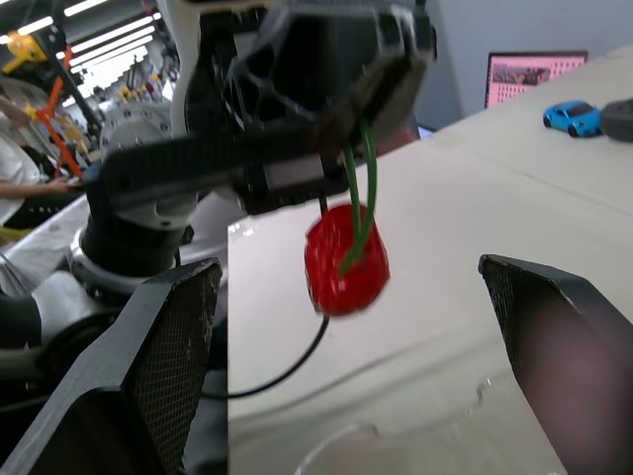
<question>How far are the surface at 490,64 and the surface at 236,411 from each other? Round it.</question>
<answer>From the surface at 490,64 to the surface at 236,411 it is 109 centimetres.</answer>
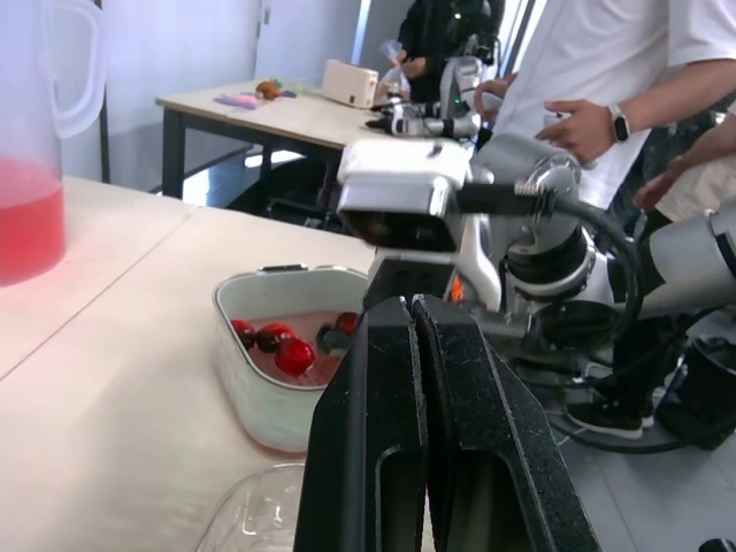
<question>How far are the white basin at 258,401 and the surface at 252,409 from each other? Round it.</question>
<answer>From the white basin at 258,401 to the surface at 252,409 it is 1 centimetre.</answer>
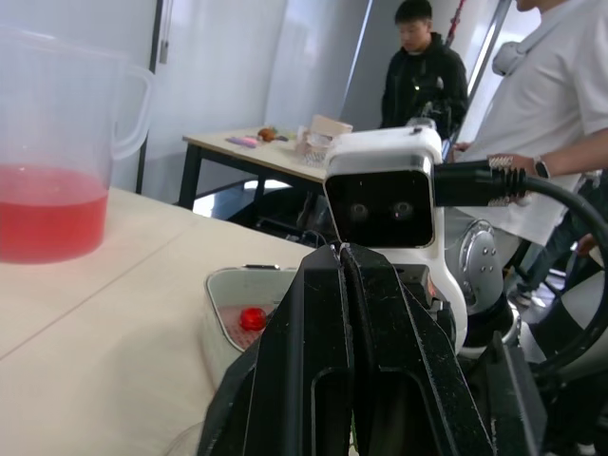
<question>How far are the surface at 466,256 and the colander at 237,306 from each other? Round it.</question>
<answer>From the surface at 466,256 to the colander at 237,306 it is 27 centimetres.</answer>
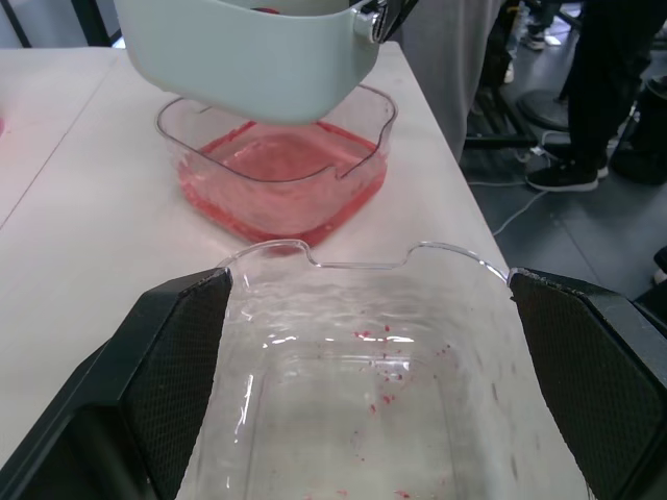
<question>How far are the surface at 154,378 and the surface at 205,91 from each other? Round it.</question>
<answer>From the surface at 154,378 to the surface at 205,91 it is 23 centimetres.</answer>
